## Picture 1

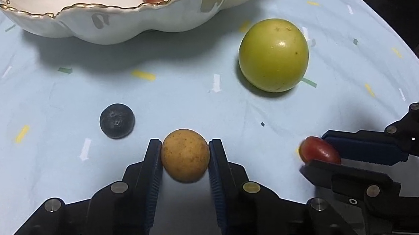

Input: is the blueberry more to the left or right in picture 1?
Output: left
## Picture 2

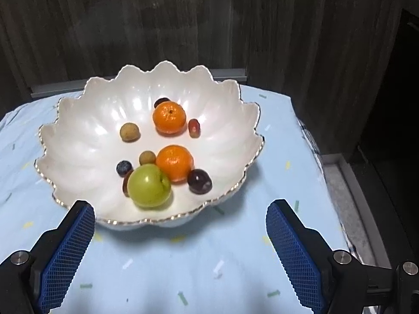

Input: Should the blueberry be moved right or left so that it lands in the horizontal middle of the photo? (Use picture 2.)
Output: right
